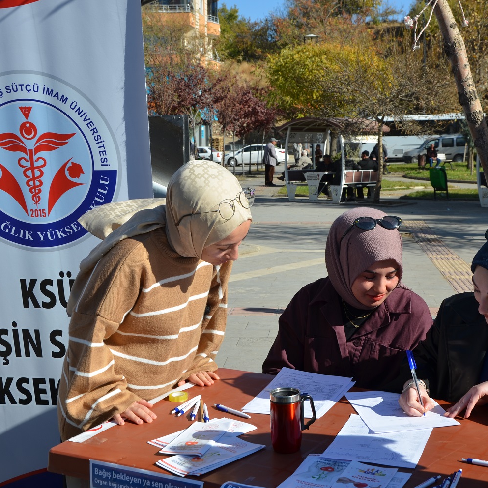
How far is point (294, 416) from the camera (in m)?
2.021
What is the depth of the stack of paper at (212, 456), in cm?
206.2
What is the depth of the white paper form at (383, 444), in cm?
204.1
